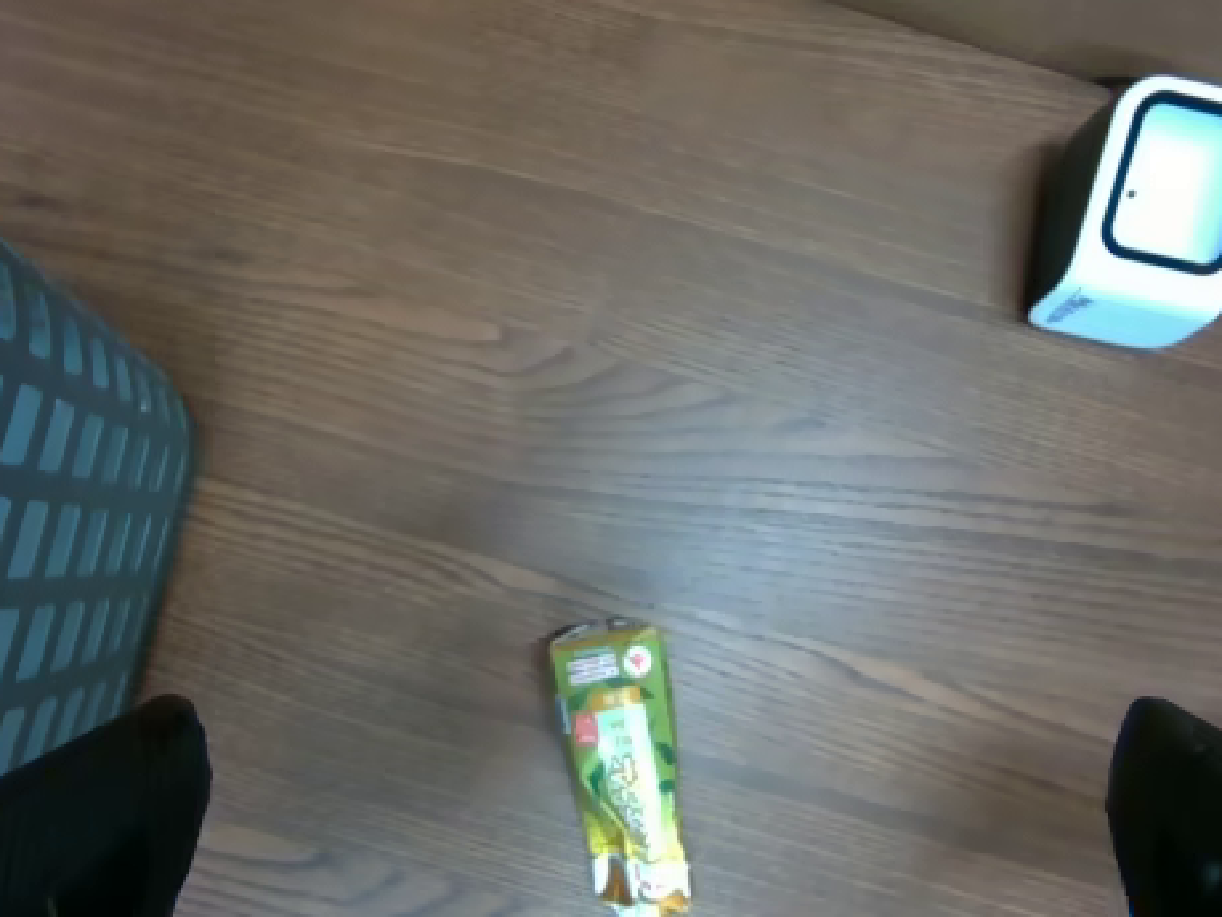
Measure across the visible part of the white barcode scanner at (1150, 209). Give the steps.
Physical size: about 13.9 cm
Endpoints: (1114, 344), (1185, 80)
Size in pixels = sqrt((1185 - 1114)^2 + (344 - 80)^2) = 273 px
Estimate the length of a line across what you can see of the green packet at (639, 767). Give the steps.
Physical size: about 4.9 cm
Endpoints: (574, 779), (676, 761)
Size in pixels = sqrt((676 - 574)^2 + (779 - 761)^2) = 104 px
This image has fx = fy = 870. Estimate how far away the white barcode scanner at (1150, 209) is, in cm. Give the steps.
Distance from the camera = focal length * physical size / size in pixels = 870 * 13.9 / 273 = 44.3 cm
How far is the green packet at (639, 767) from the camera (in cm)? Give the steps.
Distance from the camera = focal length * physical size / size in pixels = 870 * 4.9 / 104 = 41.0 cm
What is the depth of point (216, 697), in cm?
43.7
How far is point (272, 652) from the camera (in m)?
0.443
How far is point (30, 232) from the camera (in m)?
0.465
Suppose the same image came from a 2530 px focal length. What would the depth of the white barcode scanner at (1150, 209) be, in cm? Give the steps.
Distance from the camera = focal length * physical size / size in pixels = 2530 * 13.9 / 273 = 128.8 cm
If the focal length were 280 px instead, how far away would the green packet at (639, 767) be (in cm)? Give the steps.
Distance from the camera = focal length * physical size / size in pixels = 280 * 4.9 / 104 = 13.2 cm
